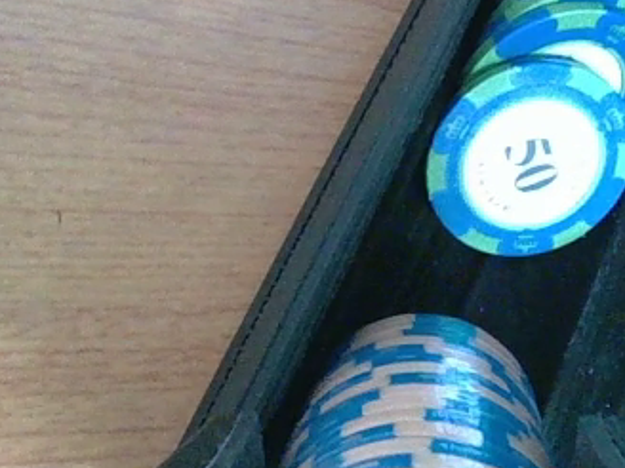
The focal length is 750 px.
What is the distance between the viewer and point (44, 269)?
12.9 centimetres

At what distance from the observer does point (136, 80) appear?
135 mm

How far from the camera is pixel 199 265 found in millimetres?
136

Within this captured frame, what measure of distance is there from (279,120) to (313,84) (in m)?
0.010

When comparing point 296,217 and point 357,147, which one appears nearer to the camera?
point 357,147

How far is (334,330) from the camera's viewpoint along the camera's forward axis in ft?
0.446

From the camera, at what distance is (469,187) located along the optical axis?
131 millimetres

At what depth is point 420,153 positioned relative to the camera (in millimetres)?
133

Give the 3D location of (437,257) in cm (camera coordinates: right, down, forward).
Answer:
(2.4, 0.4, 14.1)

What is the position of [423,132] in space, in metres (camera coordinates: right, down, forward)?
(0.020, -0.018, 0.132)

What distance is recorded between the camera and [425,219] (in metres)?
0.140

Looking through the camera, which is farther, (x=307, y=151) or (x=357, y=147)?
(x=307, y=151)

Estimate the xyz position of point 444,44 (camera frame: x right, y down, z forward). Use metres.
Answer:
(0.021, -0.030, 0.116)

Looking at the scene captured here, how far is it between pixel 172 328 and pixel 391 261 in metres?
0.041

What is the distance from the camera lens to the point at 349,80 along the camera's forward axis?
0.478ft

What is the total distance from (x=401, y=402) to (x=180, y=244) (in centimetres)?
5.8

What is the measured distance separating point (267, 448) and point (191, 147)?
5.5cm

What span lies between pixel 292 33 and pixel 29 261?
6.2 cm

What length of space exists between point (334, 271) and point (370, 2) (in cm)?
6.4

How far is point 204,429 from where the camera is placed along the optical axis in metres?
0.091
